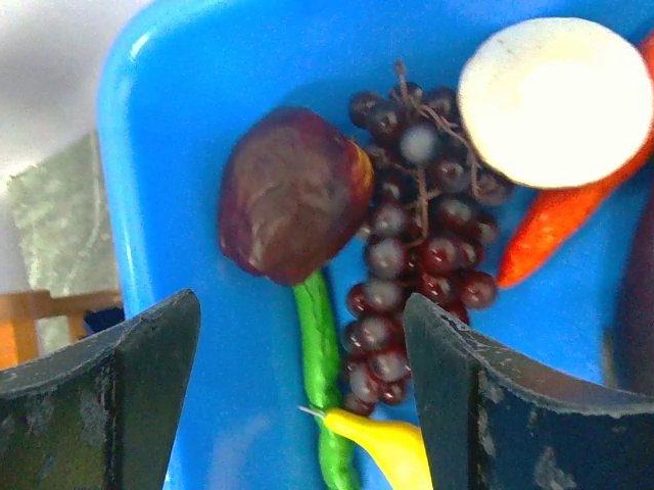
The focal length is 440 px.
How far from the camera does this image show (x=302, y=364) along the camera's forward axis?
276 mm

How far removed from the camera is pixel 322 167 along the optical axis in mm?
200

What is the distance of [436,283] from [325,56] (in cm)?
12.1

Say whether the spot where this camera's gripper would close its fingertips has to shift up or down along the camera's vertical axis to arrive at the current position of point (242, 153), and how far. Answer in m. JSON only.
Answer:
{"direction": "up", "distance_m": 0.061}

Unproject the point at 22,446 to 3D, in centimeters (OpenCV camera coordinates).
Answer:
(-4.3, 2.8, 6.0)

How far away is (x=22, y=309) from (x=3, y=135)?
0.240 m

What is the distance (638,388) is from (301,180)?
177 millimetres

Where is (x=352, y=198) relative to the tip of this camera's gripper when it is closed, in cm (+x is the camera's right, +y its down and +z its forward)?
(2.0, -4.0, 5.7)

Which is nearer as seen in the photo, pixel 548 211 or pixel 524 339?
pixel 548 211

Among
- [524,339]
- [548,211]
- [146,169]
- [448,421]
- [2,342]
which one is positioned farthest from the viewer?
[524,339]

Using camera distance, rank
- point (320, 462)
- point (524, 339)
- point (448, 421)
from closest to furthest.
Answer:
point (448, 421) → point (524, 339) → point (320, 462)

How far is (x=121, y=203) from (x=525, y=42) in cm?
19.0

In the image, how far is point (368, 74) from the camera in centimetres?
22.5

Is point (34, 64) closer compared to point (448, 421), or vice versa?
point (448, 421)

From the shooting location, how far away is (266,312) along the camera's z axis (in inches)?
10.01

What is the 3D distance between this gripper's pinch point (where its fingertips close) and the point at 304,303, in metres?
0.126

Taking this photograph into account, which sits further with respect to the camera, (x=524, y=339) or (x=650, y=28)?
(x=524, y=339)

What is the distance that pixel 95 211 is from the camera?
0.369 metres

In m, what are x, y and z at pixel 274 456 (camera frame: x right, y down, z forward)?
(-0.029, 0.118, 0.244)

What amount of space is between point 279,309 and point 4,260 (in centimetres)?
29.9

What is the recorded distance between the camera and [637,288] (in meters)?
0.193

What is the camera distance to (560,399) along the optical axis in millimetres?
65

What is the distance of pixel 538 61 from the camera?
0.192 meters

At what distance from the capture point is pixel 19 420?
0.060 metres

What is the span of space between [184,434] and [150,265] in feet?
0.244

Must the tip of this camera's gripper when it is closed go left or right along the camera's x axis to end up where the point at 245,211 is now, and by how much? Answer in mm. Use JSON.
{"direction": "left", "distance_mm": 28}

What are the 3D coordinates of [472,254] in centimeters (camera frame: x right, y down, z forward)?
(7.2, 0.5, 21.9)
